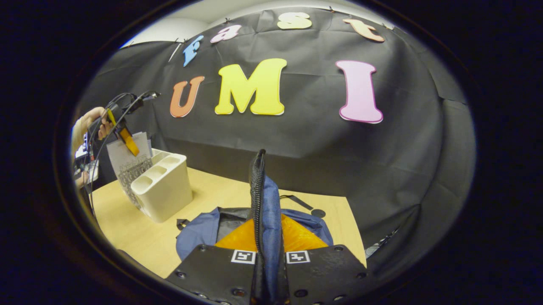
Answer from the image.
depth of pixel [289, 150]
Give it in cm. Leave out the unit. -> 51.6
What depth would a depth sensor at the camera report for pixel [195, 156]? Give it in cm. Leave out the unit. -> 68.2
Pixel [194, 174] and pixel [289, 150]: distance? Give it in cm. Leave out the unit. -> 53.9
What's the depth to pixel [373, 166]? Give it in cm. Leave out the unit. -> 42.1
